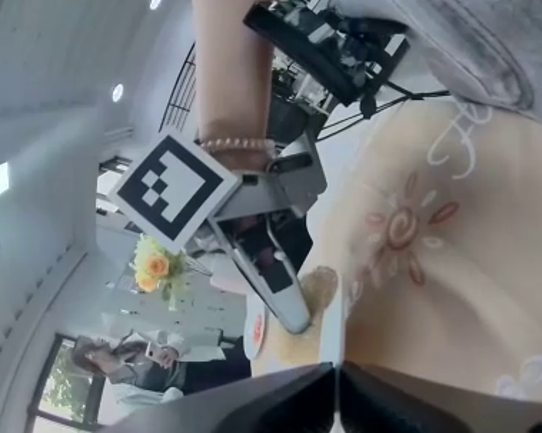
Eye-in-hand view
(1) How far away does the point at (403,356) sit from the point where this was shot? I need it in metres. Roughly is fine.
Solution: 0.13
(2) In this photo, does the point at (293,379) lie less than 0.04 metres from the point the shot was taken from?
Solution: no
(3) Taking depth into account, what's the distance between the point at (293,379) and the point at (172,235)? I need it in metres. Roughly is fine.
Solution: 0.11
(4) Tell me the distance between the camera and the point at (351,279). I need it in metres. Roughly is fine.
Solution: 0.23
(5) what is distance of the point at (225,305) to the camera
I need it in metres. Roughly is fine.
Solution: 2.23
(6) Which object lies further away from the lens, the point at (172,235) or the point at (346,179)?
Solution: point at (346,179)
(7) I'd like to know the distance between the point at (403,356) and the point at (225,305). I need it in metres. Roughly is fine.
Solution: 2.33
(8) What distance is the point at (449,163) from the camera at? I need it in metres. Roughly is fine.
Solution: 0.15
